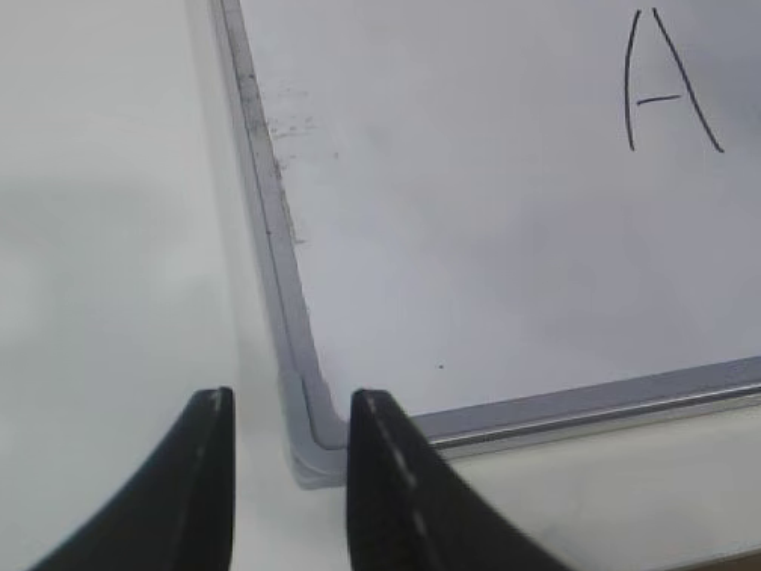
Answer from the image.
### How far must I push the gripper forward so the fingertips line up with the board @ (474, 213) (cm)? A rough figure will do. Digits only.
24

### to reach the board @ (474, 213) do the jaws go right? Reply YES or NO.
YES.

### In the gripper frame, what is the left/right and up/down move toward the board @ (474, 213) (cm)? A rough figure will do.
9 right; 4 down

